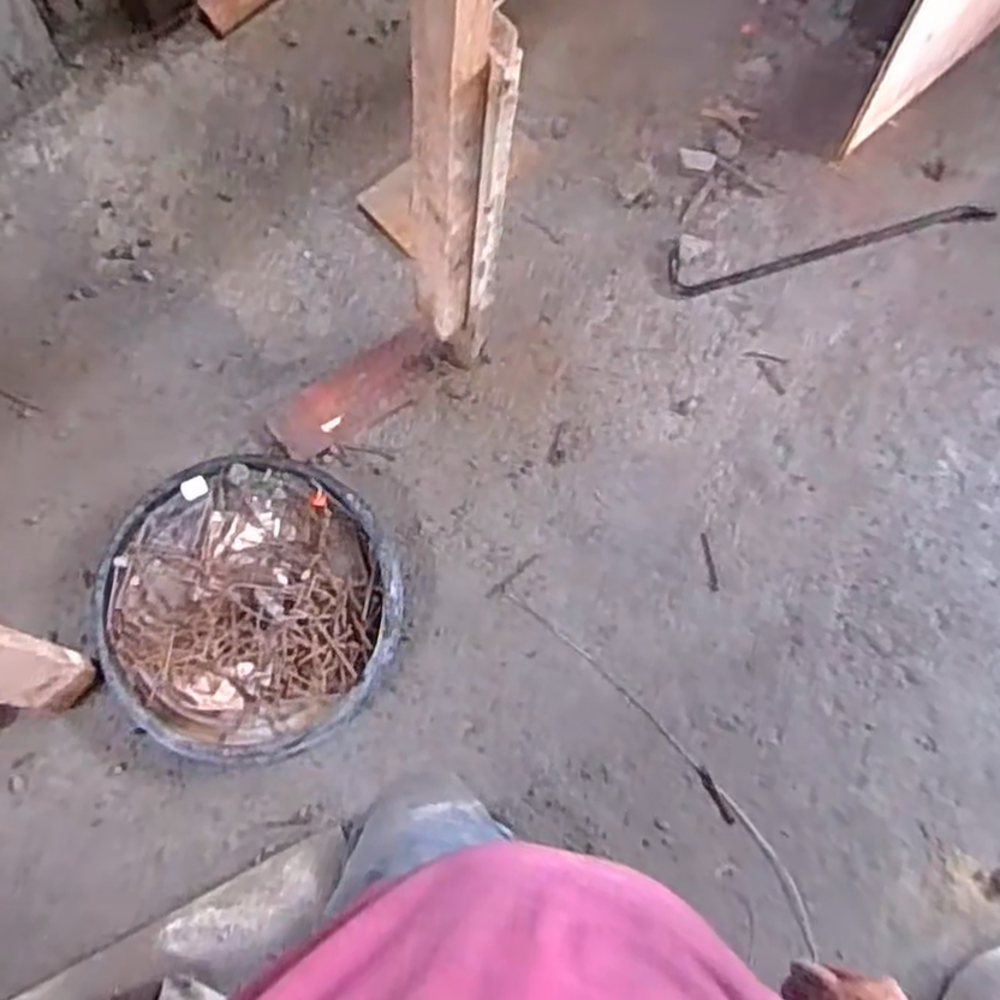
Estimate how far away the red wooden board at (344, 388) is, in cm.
156.7
